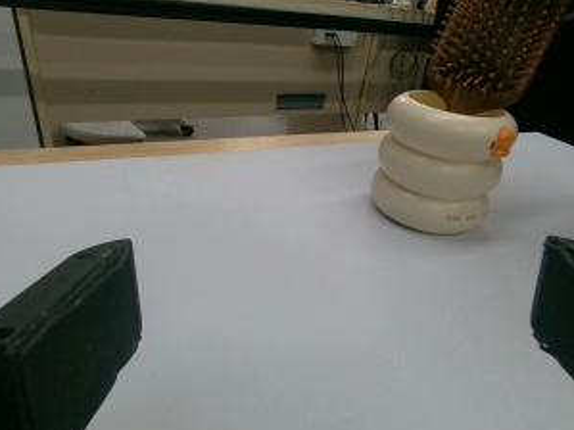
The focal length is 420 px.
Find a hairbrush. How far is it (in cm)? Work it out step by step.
Position in the image: (496, 33)
Edges: (442, 25), (536, 67)
Apparent size = √((536 - 442)² + (67 - 25)²) = 103 px
Real size ≈ 8.0 cm
Depth = focal length · real size / apparent size = 420 · 8.0 / 103 = 32.6 cm
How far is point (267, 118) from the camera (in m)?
1.637
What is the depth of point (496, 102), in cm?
32.2
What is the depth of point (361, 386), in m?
0.208
